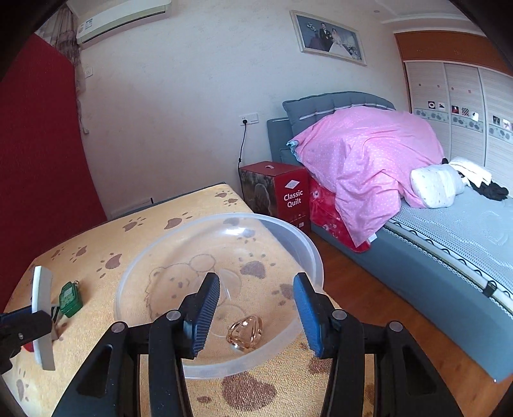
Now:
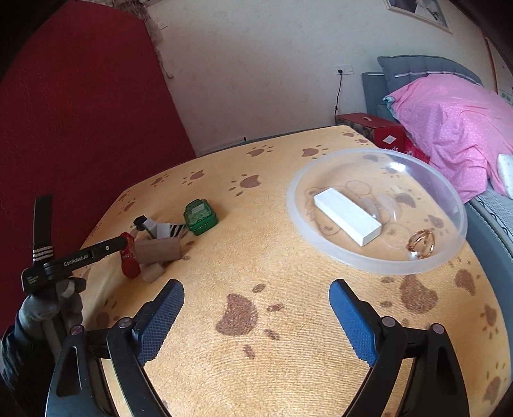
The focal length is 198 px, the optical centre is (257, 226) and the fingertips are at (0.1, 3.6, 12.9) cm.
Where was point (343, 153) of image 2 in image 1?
[198, 222]
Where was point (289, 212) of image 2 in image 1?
[116, 305]
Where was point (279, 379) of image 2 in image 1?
out of view
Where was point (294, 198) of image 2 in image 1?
[123, 288]
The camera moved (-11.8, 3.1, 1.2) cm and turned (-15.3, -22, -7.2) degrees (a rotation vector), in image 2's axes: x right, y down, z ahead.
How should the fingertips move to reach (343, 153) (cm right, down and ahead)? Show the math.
In image 1: (198, 222)
Lens distortion: too large to triangulate
Depth by eye ≈ 27.1 cm
Right of the camera ≈ 13.2 cm
Down from the camera ≈ -11.2 cm
From the fingertips = (right, down, depth) - fingertips = (13.2, -11.2, 27.1) - (0.1, 3.6, 12.9) = (13.1, -14.8, 14.2) cm
Would the fingertips close on that exact spot? no
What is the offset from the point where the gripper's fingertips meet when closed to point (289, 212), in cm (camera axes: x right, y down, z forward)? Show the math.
In image 1: (116, 305)
Lens distortion: too large to triangulate
Depth by eye ≈ 20.8 cm
Right of the camera = (x - centre x) × depth / focal length = (289 - 257) × 20.8 / 198 = 3.4 cm
Down from the camera = (y - centre y) × depth / focal length = (212 - 226) × 20.8 / 198 = -1.5 cm
From the fingertips = (right, down, depth) - fingertips = (3.4, -1.5, 20.8) - (0.1, 3.6, 12.9) = (3.3, -5.1, 7.9) cm
Would the fingertips close on that exact spot? no
